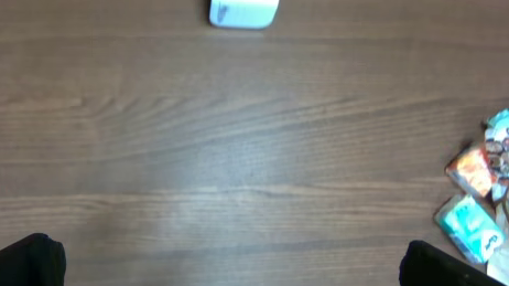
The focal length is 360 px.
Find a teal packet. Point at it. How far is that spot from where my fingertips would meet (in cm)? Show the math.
Where the fingertips would meet: pixel (226, 256), depth ≈ 9.5 cm
Teal packet: pixel (474, 232), depth ≈ 46.2 cm
Ahead = object depth - fingertip depth = 46.2 - 9.5 = 36.7 cm
Right of the fingertips ≈ 31.9 cm
Down from the fingertips ≈ 10.0 cm
Straight-line distance = √(ahead² + right² + down²) = √(36.7² + 31.9² + 10.0²) = 49.6 cm
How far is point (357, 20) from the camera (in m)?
0.546
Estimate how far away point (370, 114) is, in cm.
51.1
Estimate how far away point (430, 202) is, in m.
0.492
